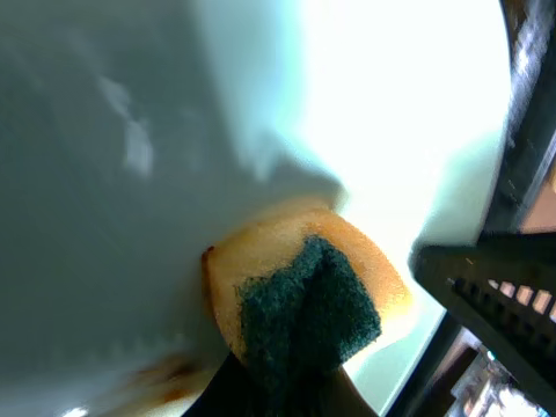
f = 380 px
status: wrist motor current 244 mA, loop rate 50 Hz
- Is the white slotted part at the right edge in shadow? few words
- It's black, not white.
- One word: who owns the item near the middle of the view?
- Unknown
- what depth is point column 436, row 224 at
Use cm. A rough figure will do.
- 14 centimetres
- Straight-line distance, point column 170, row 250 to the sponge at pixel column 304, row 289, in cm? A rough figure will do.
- 3 centimetres
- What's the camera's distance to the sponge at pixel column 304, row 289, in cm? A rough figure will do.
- 7 centimetres
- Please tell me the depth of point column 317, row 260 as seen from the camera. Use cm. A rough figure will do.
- 8 centimetres
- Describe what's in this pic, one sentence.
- A yellow-orange sponge with a dark green scouring side rests against a pale, glossy dish, with a brownish smear at the lower left.
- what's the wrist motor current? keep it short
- 244 mA
